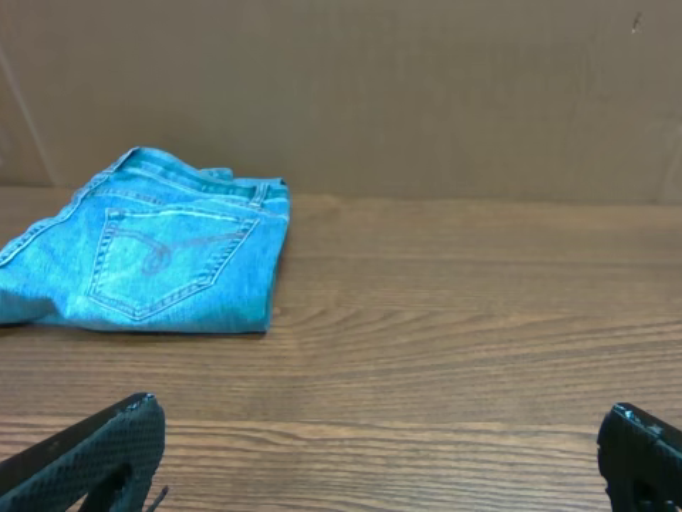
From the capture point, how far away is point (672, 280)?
0.43 m

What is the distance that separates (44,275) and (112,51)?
0.973ft

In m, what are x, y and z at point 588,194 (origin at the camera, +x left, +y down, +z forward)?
(-0.336, -0.084, 0.594)

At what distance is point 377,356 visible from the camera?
0.35 m

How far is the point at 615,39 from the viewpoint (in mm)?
493

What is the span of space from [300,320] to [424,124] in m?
0.31

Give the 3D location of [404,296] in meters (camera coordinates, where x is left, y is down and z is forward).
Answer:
(-0.059, 0.037, 0.421)

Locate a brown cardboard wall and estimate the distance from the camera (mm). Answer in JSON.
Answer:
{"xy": [398, 86], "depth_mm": 543}

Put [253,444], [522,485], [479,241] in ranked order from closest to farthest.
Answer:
1. [522,485]
2. [253,444]
3. [479,241]

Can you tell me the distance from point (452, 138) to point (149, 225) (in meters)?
0.36

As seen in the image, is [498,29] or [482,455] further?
[498,29]

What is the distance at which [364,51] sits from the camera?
0.53 meters

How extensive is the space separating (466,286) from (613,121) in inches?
12.31

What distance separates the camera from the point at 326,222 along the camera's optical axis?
0.56m

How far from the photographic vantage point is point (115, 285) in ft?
1.28

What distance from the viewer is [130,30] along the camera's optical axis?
0.54 m

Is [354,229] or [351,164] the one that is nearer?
[354,229]

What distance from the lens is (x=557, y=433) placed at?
0.28 m
